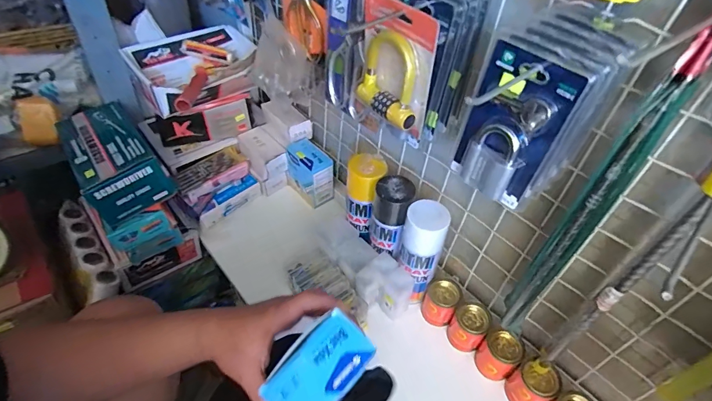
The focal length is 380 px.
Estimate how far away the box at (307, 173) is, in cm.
80.8
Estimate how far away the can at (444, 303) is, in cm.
63.0
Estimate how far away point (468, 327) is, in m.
0.58
